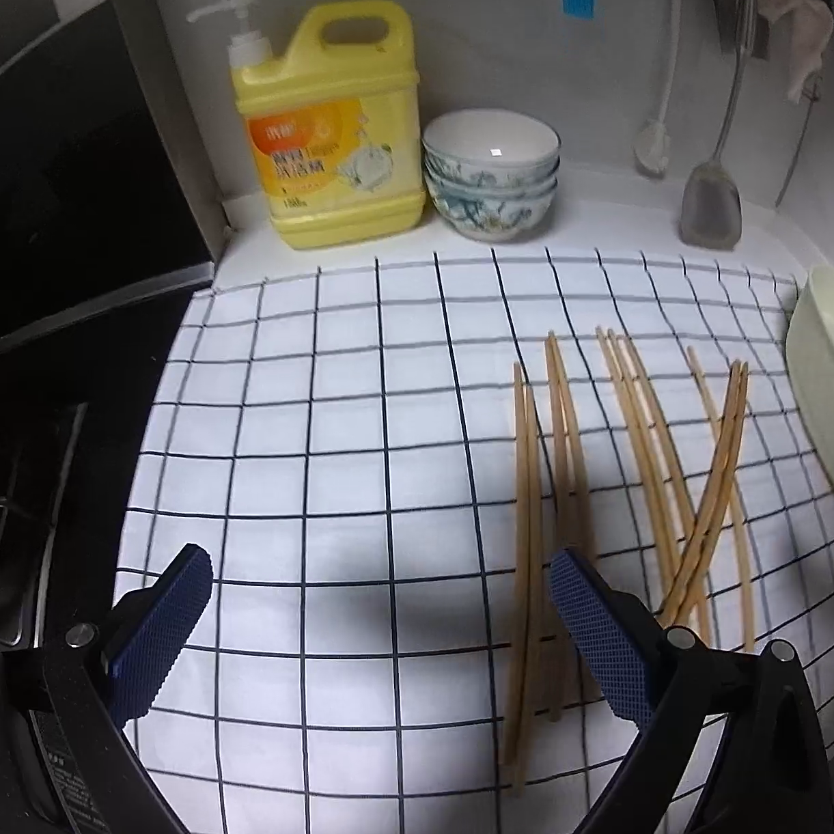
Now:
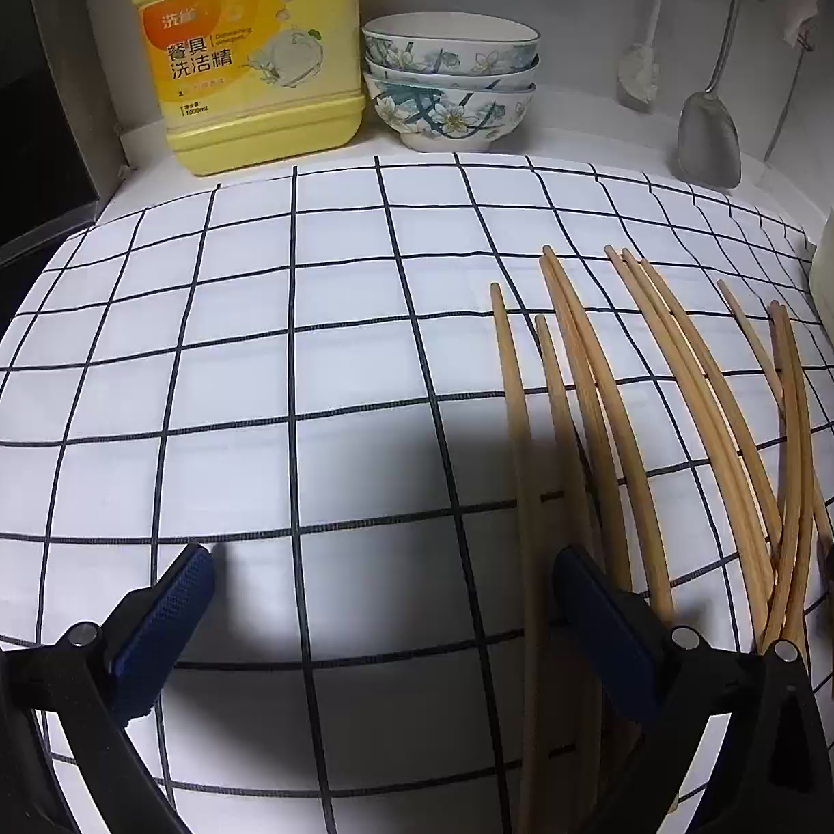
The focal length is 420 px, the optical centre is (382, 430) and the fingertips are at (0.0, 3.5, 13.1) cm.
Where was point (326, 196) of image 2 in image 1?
[400, 289]
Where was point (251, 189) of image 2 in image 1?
[346, 279]
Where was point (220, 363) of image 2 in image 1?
[337, 413]
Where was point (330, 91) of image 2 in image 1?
[399, 192]
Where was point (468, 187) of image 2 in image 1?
[500, 281]
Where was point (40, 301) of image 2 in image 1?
[190, 352]
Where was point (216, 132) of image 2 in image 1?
[312, 222]
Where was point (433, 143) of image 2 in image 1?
[477, 234]
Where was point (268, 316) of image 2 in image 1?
[365, 382]
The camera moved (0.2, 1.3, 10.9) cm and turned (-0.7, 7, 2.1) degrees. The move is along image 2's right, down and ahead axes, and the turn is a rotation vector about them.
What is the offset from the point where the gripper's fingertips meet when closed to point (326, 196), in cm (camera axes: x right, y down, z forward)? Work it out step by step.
In image 1: (400, 289)
Lens distortion: too large to triangulate
Estimated depth ~ 19.6 cm
Right of the camera ~ -3.0 cm
Down from the camera ~ -12.4 cm
Offset = (right, down, depth) - fingertips = (-3.0, -12.4, 19.6) - (0.0, 3.5, 13.1) = (-3.0, -15.9, 6.5) cm
Between the fingers? no
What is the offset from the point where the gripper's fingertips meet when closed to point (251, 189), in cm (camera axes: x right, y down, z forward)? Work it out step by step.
In image 1: (346, 279)
Lens distortion: too large to triangulate
Estimated depth ~ 19.9 cm
Right of the camera ~ -7.3 cm
Down from the camera ~ -13.5 cm
Offset = (right, down, depth) - fingertips = (-7.3, -13.5, 19.9) - (0.0, 3.5, 13.1) = (-7.3, -17.0, 6.8) cm
Between the fingers? no
